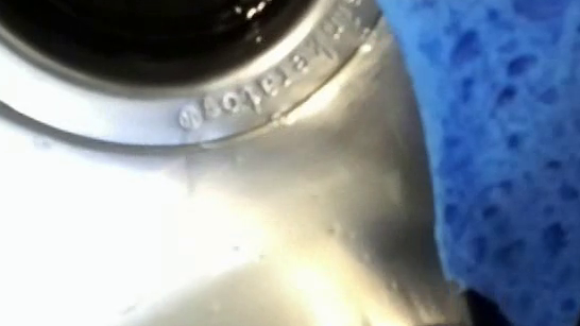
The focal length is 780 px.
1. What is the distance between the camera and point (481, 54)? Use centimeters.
I'd estimate 13.9 cm.
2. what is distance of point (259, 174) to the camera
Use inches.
The camera is 7.7 in from point (259, 174).
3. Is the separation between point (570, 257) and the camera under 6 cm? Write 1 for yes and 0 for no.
0
